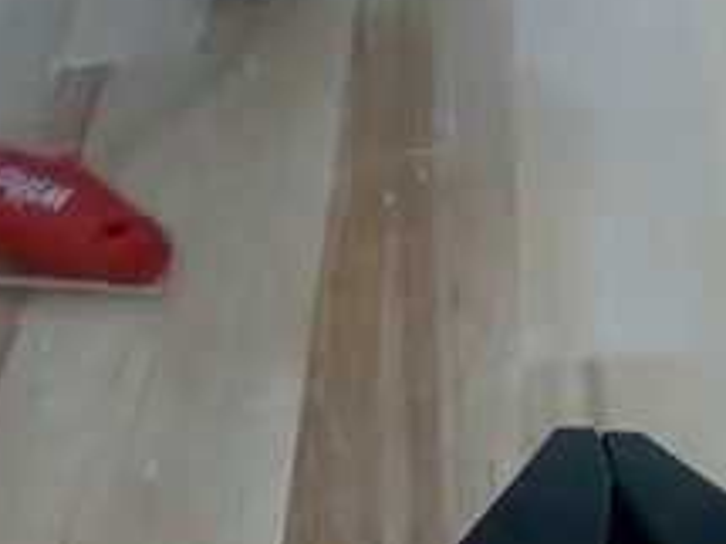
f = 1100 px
From the camera, how far is the spot at (322, 410)? (Unit: cm) No need to be exact. Answer in a sentence. Its depth is about 22 cm.
Report the depth value at the spot at (447, 106). (Unit: cm) No need to be exact. Answer in a sentence. I'd say 27 cm.
What distance separates the spot at (541, 180) from the camera? (Unit: cm) No need to be exact. Tell me briefly. 24 cm from the camera.
If I'm looking through this camera, how far away is the spot at (99, 505)? (Unit: cm) No need to be exact. Tell me briefly. 22 cm from the camera.
Is it the case that the spot at (35, 76) is closer to the camera than the spot at (32, 268)? Write 1 for yes and 0 for no. 0
What's the 3D distance the spot at (322, 410) to the spot at (32, 268)? (Unit: cm) No need to be exact. Tell me briefly. Just about 9 cm.
Depth to the spot at (143, 5), please. (Unit: cm) No need to be exact. Answer in a sentence. It's 33 cm away.
